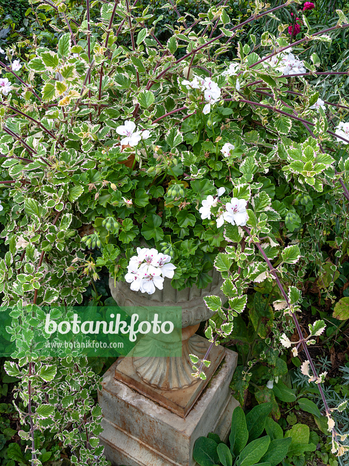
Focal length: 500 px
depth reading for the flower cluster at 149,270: 1084 mm.
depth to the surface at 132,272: 1096 mm.
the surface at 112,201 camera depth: 1106 mm.
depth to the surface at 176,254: 1131 mm.
